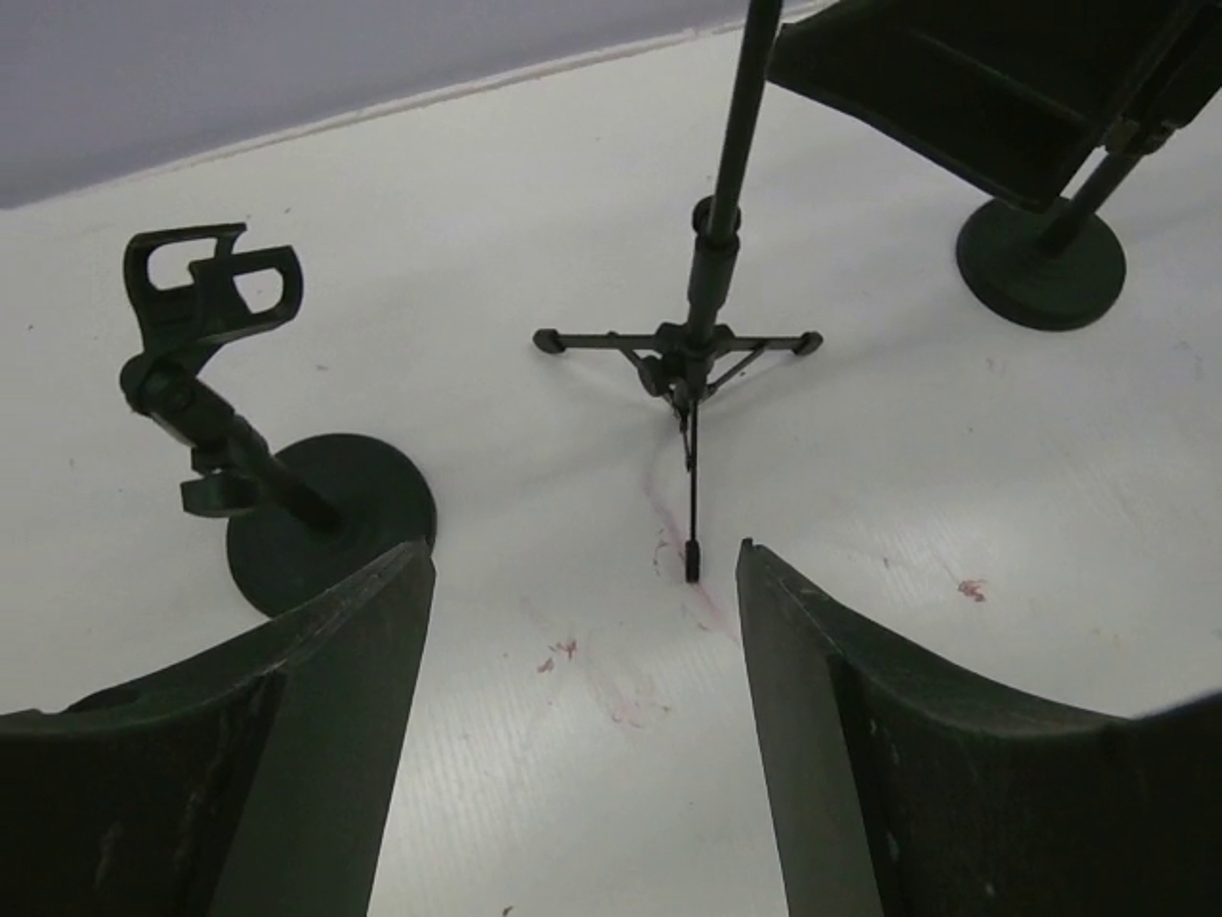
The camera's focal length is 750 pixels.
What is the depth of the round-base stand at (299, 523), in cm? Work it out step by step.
Actual size ≈ 11.3 cm
Edges: (228, 556), (419, 469)
Size in pixels = √((419 - 228)² + (556 - 469)²) = 210 px
Distance = focal length · actual size / size in pixels = 750 · 11.3 / 210 = 40.4 cm
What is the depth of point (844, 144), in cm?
55.4
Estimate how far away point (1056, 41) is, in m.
0.166
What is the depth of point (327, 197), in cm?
52.6
